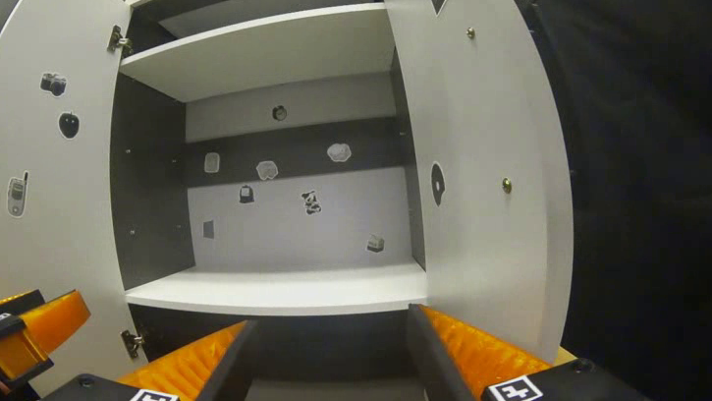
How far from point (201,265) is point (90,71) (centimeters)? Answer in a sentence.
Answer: The Euclidean distance from point (90,71) to point (201,265) measures 59 centimeters.
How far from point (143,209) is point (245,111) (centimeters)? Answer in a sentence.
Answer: The Euclidean distance from point (245,111) to point (143,209) measures 38 centimeters.
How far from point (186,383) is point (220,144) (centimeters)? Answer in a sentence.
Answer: The Euclidean distance from point (220,144) to point (186,383) measures 75 centimeters.
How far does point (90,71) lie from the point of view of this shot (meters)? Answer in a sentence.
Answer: Measured from the camera, point (90,71) is 0.34 meters away.
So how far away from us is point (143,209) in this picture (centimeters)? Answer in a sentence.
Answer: Looking through the camera, point (143,209) is about 53 centimeters away.
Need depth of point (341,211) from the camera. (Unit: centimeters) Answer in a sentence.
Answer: In camera coordinates, point (341,211) has a depth of 74 centimeters.
